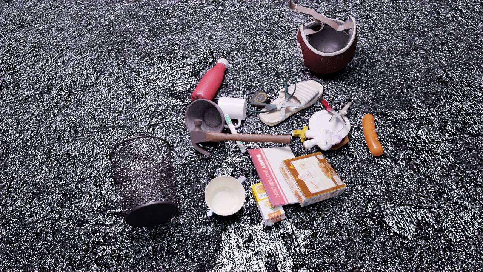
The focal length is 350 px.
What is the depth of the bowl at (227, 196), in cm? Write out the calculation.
Opposite edges: (204, 196), (245, 196)
Real size across the view ≈ 11.9 cm
Size in pixels = 245 - 204 = 41 px
Depth = focal length * real size / size in pixels = 350 * 11.9 / 41 = 101.6 cm
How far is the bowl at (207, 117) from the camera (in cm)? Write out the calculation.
Opposite edges: (184, 116), (223, 116)
Real size across the view ≈ 13.4 cm
Size in pixels = 223 - 184 = 39 px
Depth = focal length * real size / size in pixels = 350 * 13.4 / 39 = 120.3 cm
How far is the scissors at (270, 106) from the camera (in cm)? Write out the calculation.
Opposite edges: (253, 112), (296, 83)
Real size across the view ≈ 18.3 cm
Size in pixels = sqrt((296 - 253)^2 + (112 - 83)^2) = 52 px
Depth = focal length * real size / size in pixels = 350 * 18.3 / 52 = 123.2 cm
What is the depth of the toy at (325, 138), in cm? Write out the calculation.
Opposite edges: (304, 133), (343, 137)
Real size across the view ≈ 12.3 cm
Size in pixels = sqrt((343 - 304)^2 + (137 - 133)^2) = 39 px
Depth = focal length * real size / size in pixels = 350 * 12.3 / 39 = 110.4 cm
